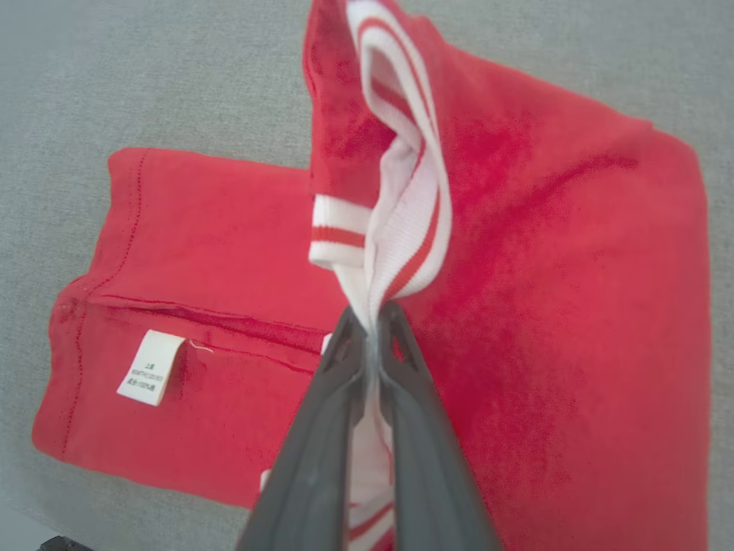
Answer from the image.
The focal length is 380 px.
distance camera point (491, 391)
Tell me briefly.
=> Somewhere near 0.151 m.
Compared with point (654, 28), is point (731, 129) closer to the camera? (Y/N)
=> Y.
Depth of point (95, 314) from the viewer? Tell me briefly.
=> Approximately 0.196 m.
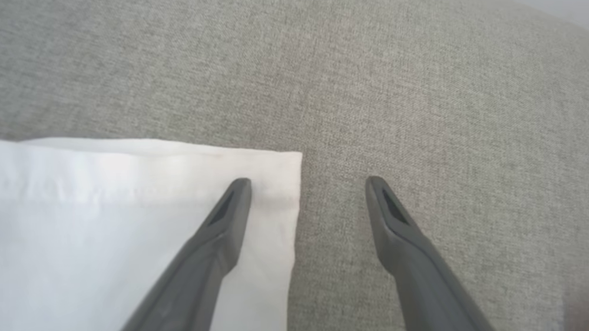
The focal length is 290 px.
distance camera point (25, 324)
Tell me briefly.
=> Somewhere near 0.083 m.
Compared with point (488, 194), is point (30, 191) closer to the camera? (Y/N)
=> Y.
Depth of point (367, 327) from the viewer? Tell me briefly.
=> Approximately 0.093 m.
